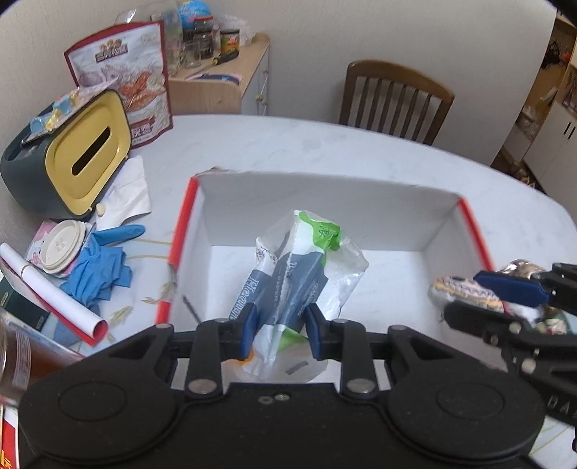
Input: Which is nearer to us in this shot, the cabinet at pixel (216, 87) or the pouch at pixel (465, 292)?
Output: The pouch
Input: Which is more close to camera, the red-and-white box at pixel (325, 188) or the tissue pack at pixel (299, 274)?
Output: The tissue pack
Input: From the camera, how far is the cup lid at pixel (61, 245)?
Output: 0.261 metres
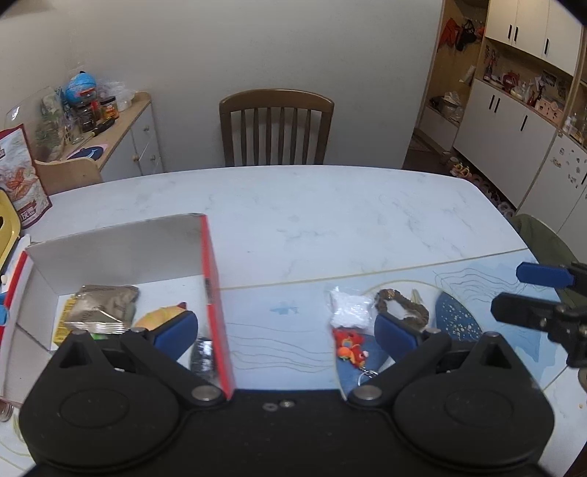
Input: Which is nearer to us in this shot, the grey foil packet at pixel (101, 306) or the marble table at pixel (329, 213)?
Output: The grey foil packet
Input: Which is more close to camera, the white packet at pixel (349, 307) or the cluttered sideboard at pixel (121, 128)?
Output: The white packet
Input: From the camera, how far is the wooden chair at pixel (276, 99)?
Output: 0.946 metres
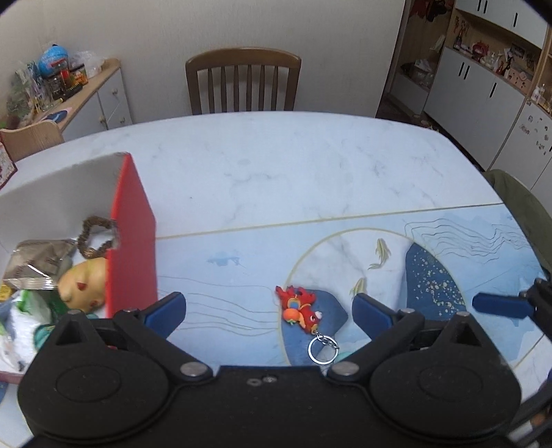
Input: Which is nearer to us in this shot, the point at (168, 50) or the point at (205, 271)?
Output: The point at (205, 271)
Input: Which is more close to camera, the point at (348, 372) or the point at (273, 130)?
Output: The point at (348, 372)
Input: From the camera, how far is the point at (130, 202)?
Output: 0.214 metres
